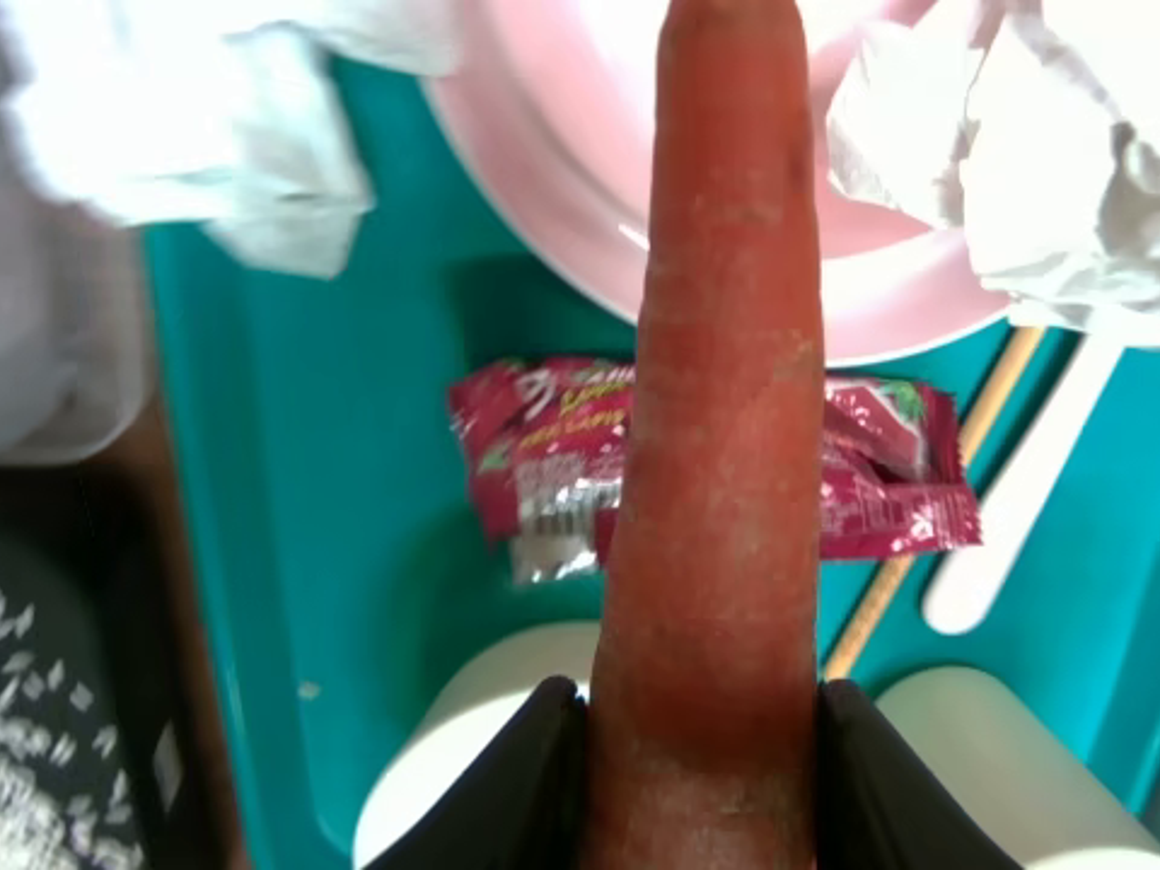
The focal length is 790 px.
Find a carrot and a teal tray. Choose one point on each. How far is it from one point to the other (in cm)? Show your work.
Carrot: pixel (704, 663), depth ~ 8.0 cm
Teal tray: pixel (361, 595), depth ~ 22.9 cm
Offset across the image ~ 10.2 cm
Depth offset = 22.9 - 8.0 = 14.9 cm
Distance = sqrt(offset across the image**2 + depth offset**2) = sqrt(10.2**2 + 14.9**2) = 18.1 cm
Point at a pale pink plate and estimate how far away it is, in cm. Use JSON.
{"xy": [542, 107], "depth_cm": 17.6}
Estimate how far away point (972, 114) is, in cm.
13.4
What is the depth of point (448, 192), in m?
0.19
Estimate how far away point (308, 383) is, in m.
0.20
